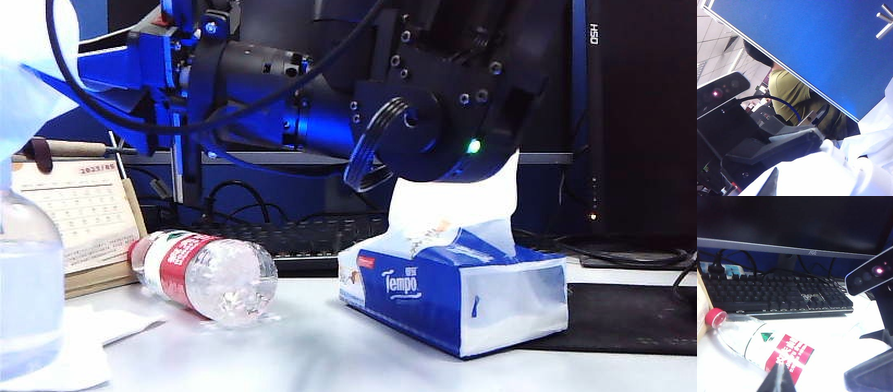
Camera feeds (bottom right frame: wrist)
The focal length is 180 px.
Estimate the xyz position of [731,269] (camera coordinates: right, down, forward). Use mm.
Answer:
(-176, -70, 523)

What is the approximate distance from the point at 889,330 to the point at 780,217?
0.32 metres

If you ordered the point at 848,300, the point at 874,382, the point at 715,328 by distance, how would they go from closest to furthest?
the point at 874,382
the point at 715,328
the point at 848,300

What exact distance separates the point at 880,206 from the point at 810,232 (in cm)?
23.2

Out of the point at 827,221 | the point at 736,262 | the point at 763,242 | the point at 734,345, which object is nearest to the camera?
the point at 734,345

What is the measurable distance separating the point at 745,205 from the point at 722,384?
30.4 cm

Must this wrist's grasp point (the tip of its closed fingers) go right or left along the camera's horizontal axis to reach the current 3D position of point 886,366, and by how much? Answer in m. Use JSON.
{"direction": "right", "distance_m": 0.062}

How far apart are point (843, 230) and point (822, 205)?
0.10 meters

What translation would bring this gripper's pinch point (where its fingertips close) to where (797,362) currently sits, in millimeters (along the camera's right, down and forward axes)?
(11, 59, 167)

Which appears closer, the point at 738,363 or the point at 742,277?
the point at 738,363

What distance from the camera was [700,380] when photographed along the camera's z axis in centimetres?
26.6

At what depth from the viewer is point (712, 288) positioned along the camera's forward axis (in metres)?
0.40

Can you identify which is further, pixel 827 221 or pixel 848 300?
pixel 848 300

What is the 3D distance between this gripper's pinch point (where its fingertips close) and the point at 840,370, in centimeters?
3.5

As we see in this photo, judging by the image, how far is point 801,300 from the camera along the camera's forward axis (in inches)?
17.75

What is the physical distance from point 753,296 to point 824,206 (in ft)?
0.86

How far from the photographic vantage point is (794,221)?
1.358 ft

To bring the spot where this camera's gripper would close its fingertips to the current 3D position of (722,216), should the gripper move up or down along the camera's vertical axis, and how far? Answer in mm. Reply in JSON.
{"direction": "up", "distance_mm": 178}

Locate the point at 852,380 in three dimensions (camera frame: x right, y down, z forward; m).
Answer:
(0.031, 0.047, 0.100)

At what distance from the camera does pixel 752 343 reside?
283 mm

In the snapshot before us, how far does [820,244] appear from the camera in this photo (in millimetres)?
484

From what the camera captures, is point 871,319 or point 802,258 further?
point 802,258

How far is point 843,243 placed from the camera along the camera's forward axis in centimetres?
52.2

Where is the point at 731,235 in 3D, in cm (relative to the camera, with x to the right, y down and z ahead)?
(-12.2, -11.4, 36.3)

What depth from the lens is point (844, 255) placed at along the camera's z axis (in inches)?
21.51

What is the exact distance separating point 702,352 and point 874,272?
28.6 centimetres

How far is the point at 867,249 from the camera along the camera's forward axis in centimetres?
58.9
